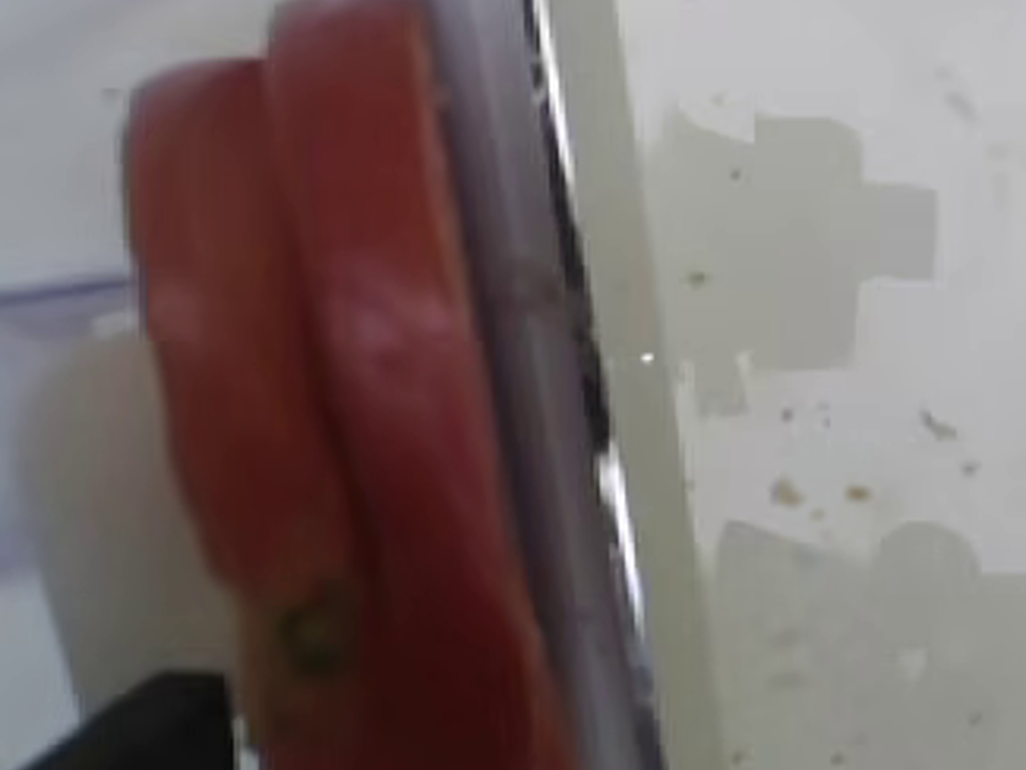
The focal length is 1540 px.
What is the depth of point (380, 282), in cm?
12.6
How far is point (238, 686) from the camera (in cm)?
14.5
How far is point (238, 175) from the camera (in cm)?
12.8
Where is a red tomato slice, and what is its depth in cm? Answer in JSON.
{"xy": [260, 474], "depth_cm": 13.3}
